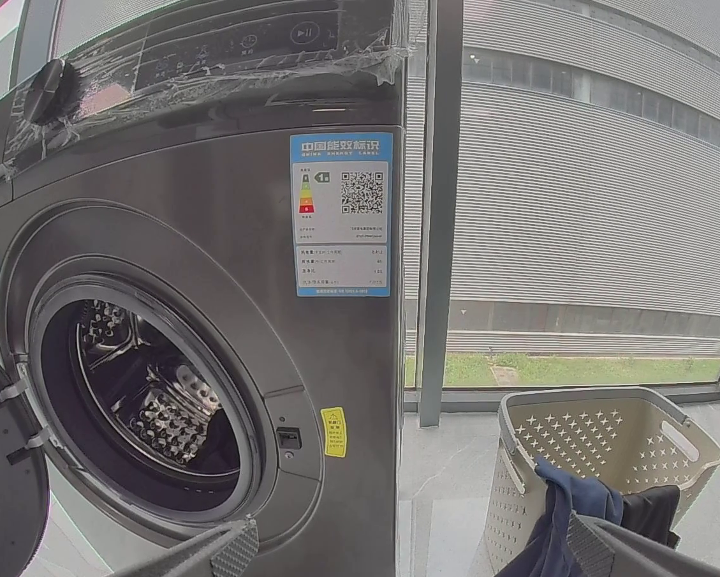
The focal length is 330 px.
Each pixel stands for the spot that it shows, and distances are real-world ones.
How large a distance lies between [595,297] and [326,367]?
1.116m

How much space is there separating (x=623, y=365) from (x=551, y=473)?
1.086 m

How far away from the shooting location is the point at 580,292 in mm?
986

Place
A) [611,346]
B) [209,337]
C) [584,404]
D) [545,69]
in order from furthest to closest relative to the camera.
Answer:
1. [611,346]
2. [545,69]
3. [584,404]
4. [209,337]

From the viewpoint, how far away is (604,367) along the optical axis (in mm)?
1039

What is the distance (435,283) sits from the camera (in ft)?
2.855

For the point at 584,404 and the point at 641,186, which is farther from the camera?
the point at 641,186

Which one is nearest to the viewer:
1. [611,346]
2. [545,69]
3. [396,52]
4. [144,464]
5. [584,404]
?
[396,52]

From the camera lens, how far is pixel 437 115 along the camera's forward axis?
0.768 m

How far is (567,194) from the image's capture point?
91.8 centimetres

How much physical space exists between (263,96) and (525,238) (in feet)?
3.123

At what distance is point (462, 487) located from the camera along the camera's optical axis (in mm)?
716

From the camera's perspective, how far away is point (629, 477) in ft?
1.630

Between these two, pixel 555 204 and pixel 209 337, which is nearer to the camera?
pixel 209 337

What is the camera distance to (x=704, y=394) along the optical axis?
92.8 cm

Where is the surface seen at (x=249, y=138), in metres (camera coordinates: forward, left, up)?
(0.217, 0.075, 0.102)

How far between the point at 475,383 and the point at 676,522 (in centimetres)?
78.8

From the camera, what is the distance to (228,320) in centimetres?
26.1

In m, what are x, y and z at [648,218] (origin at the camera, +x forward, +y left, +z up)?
(0.895, -0.973, 0.293)

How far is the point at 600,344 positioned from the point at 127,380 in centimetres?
141.5

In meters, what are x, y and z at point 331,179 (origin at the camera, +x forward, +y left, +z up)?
(0.219, 0.019, 0.072)

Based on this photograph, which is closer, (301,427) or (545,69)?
(301,427)

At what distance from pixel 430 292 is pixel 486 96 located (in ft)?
1.985
